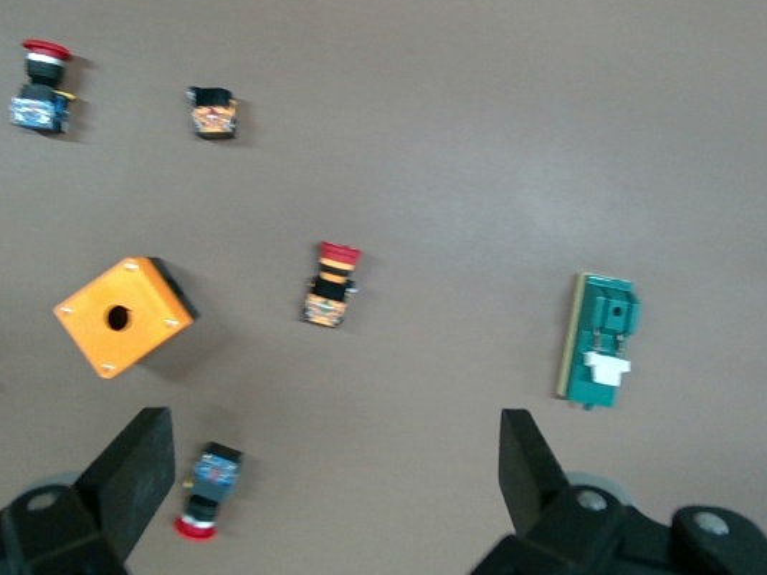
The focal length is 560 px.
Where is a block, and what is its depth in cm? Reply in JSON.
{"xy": [118, 317], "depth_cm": 46.3}
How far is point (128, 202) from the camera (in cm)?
51.7
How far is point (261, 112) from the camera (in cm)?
52.5
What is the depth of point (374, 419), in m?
0.526
